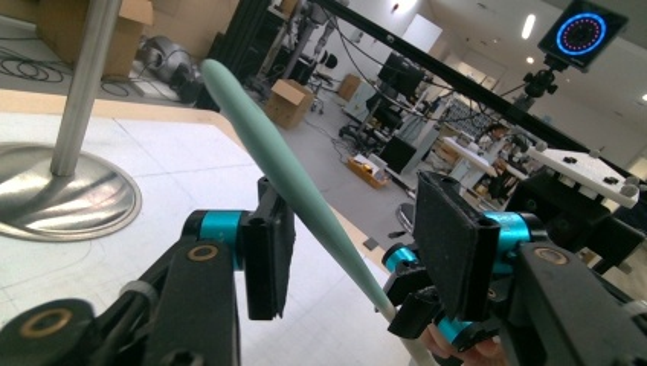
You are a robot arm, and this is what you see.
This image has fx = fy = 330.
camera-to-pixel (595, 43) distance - 29.0 inches
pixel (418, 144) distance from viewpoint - 142.4 inches
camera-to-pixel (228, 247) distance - 2.9 inches
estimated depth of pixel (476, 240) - 2.9 inches
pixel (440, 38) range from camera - 164.2 inches
